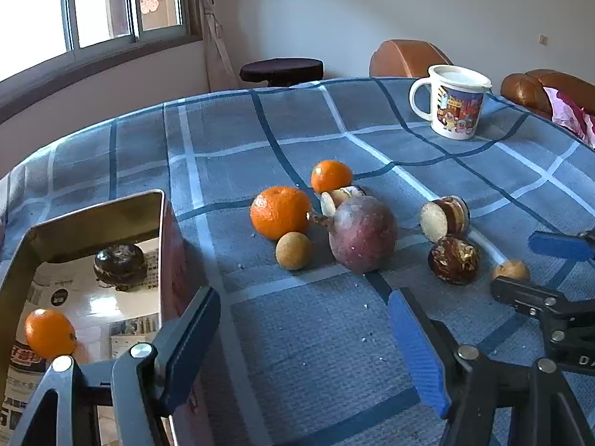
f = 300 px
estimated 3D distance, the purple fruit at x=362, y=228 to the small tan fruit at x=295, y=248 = 4.9 centimeters
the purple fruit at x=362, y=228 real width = 4.6 centimeters
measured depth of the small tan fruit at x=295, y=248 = 20.1 centimeters
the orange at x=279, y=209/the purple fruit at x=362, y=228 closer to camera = the purple fruit
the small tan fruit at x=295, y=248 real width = 2.5 centimeters
